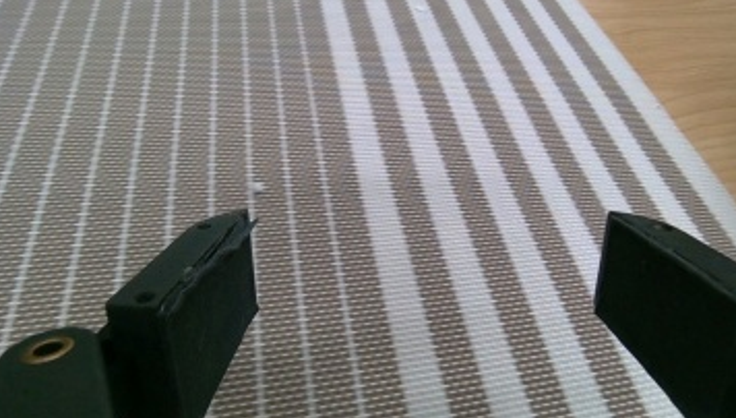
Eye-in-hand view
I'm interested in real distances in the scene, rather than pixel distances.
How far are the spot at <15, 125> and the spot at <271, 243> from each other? It's about 0.105 m.
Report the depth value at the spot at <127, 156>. Its depth is about 0.160 m.
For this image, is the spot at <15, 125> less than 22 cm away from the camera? yep
